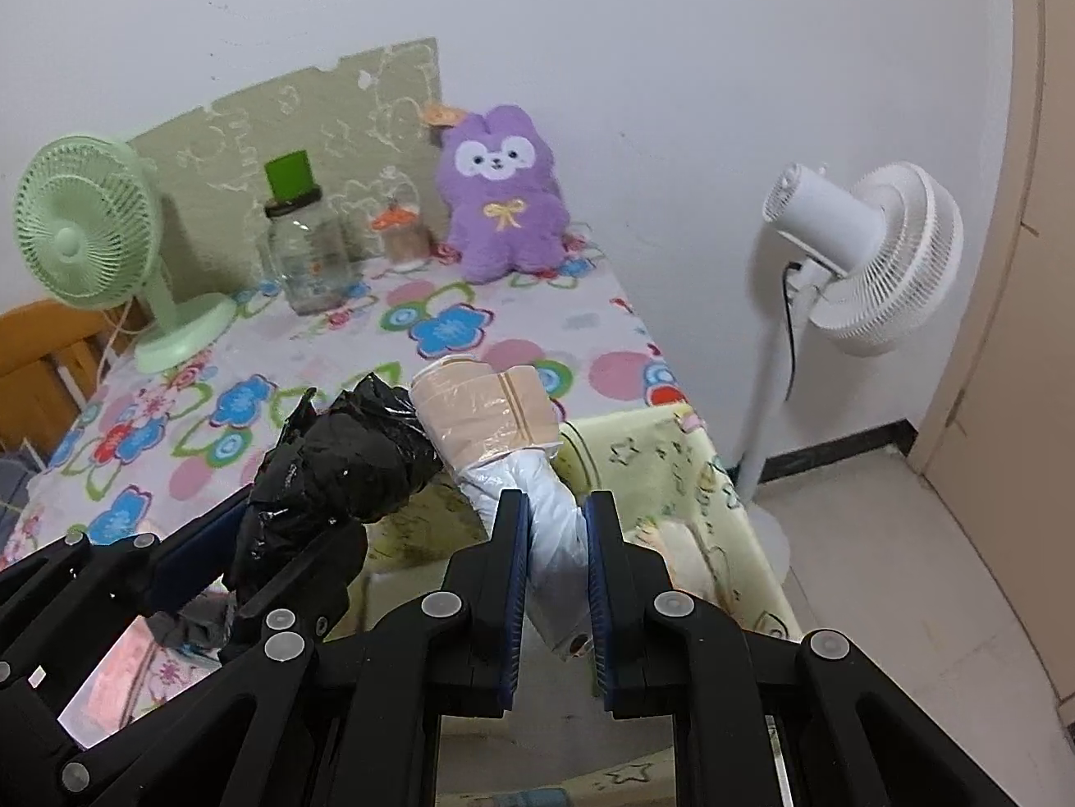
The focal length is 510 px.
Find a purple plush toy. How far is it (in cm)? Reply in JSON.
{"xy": [496, 181], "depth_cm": 52.7}
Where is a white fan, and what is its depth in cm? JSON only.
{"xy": [884, 245], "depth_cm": 53.2}
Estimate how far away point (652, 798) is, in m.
0.105
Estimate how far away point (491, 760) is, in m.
0.183
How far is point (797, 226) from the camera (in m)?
0.567
